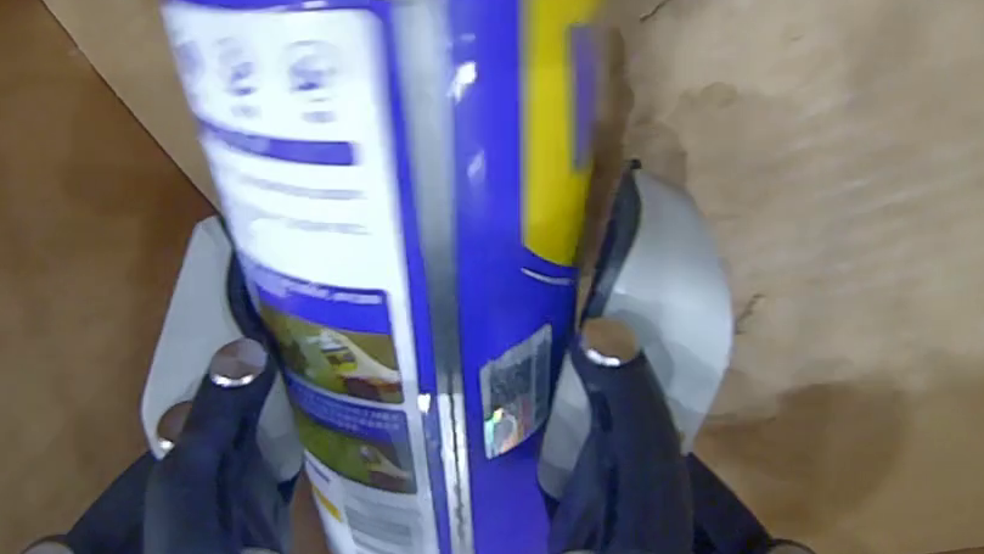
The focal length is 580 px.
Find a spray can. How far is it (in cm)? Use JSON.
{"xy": [381, 7], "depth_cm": 6.1}
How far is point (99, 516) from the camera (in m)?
0.079
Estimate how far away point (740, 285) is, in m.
0.137
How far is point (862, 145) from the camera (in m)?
0.112
